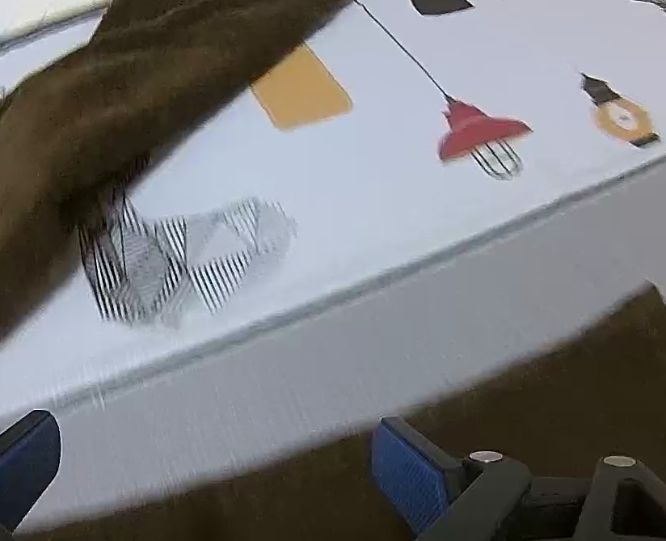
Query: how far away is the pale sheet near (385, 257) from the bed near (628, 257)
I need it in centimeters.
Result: 16.6 cm
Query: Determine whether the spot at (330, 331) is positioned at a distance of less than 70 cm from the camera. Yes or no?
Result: Yes
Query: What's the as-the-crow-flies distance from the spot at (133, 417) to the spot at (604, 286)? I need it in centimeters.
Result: 28.7 cm
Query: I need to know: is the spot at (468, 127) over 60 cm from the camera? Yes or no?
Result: No
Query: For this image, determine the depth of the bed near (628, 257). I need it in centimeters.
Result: 36.7 cm
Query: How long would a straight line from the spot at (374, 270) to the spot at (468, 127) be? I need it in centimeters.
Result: 14.1 cm
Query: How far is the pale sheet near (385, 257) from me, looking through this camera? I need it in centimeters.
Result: 35.5 cm
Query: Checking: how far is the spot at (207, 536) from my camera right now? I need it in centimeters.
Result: 26.1 cm
